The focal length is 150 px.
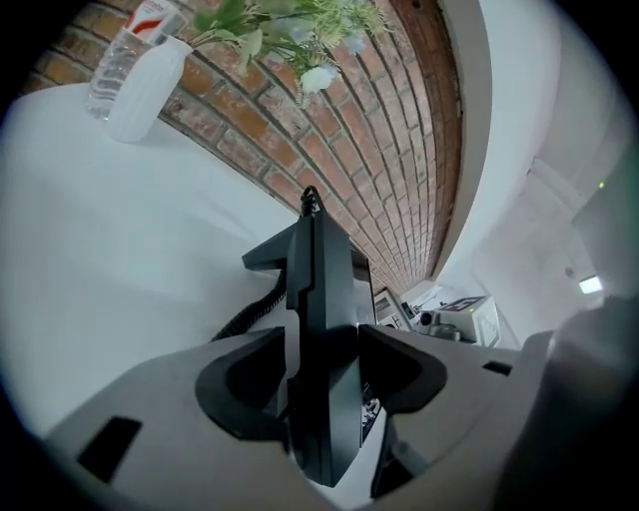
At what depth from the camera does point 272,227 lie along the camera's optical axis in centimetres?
27.6

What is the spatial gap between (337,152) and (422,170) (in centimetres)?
38.2

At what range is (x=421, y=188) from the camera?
0.549m

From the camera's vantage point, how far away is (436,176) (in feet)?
1.708

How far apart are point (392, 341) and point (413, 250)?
3.888 ft

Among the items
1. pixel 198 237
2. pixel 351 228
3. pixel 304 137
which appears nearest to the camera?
pixel 198 237

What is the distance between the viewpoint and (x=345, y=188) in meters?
0.430

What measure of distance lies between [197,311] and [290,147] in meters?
0.347

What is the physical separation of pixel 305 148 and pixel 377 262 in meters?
0.812

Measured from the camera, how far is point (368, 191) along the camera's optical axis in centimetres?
46.9

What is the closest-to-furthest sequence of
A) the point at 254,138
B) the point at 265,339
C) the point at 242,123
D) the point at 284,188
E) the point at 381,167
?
the point at 265,339 → the point at 242,123 → the point at 254,138 → the point at 284,188 → the point at 381,167

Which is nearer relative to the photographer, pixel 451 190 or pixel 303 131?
pixel 303 131

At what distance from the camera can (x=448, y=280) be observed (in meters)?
2.292

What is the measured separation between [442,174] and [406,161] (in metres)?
0.281

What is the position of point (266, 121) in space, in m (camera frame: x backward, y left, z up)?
(-0.233, 0.108, 0.265)

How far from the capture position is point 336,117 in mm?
269

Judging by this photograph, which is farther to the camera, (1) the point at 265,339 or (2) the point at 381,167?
(2) the point at 381,167

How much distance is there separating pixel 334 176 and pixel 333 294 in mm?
387

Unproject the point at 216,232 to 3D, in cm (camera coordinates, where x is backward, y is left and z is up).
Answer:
(-15.0, 11.7, 2.5)

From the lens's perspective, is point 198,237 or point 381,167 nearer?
point 198,237

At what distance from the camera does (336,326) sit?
0.091 m

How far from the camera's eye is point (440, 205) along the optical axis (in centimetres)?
70.7

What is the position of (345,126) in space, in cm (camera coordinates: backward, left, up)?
(-29.1, -6.0, 30.3)
